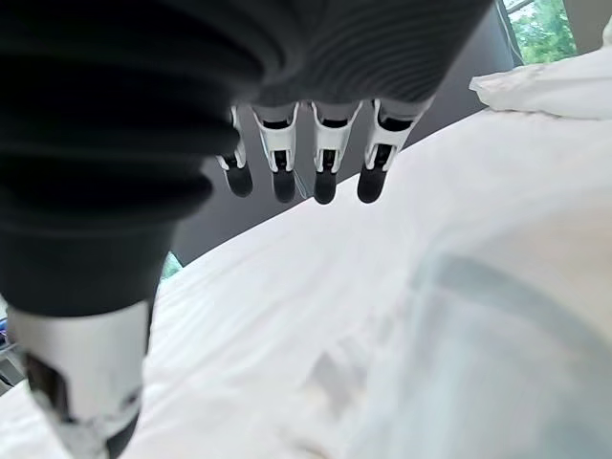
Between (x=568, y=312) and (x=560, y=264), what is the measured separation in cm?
3.5

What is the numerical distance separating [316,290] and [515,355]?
0.164 metres

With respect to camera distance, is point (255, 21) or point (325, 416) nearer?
point (255, 21)

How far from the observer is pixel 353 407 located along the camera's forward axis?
14.2 cm

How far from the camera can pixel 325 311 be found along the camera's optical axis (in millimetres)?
231

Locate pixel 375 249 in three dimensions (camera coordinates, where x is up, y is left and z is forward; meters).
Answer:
(-0.005, -0.078, 0.280)

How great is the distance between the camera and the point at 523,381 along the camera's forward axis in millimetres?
113

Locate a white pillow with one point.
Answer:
(550, 80)

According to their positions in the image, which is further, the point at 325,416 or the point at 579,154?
the point at 579,154

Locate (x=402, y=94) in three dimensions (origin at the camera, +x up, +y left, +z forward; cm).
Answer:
(3.5, -2.6, 7.1)

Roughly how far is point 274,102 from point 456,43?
1.59 inches

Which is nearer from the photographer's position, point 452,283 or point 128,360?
point 128,360

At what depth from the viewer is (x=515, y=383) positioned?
0.114 metres

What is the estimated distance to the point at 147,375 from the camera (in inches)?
11.93

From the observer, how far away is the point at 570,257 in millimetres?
152

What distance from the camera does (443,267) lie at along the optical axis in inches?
7.94

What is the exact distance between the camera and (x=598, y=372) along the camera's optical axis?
10.2 centimetres

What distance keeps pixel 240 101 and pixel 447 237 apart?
0.713 feet
